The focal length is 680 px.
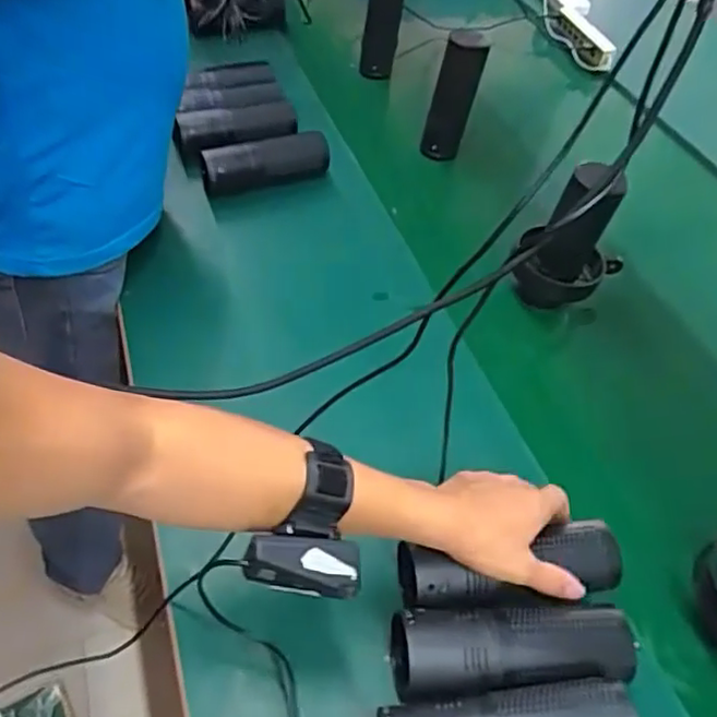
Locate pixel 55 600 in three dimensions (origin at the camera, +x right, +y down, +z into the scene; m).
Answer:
(-0.538, 0.425, 1.177)

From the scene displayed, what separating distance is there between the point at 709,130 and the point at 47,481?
1469 mm

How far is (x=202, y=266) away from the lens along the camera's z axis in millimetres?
855

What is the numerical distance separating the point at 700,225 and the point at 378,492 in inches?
64.92

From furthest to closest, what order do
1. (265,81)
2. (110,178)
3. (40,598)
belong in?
(40,598) → (265,81) → (110,178)

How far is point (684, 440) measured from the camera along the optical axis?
75.9 centimetres

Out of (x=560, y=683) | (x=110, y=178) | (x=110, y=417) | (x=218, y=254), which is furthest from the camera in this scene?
(x=218, y=254)

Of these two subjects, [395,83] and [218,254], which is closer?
[218,254]

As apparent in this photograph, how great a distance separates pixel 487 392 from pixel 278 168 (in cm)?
40.4

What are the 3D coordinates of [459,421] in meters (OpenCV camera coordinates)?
(0.109, 0.068, 0.773)

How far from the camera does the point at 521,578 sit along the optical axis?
19.53 inches

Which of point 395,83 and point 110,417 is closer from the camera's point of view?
point 110,417

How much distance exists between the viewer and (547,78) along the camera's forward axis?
1.33 m

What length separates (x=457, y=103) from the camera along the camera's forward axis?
0.91 m

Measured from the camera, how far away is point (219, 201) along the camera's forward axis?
85.4 cm

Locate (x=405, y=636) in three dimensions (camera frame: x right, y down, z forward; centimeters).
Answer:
(3.1, 19.5, 49.5)

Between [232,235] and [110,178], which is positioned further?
[232,235]

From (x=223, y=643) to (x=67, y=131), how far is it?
0.45m

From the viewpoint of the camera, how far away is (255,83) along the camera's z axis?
97.3 centimetres

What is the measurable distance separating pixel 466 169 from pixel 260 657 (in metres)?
0.94

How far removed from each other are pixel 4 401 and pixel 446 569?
0.37 m

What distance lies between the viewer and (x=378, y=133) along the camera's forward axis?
1.21 metres

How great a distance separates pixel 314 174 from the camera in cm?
91.5
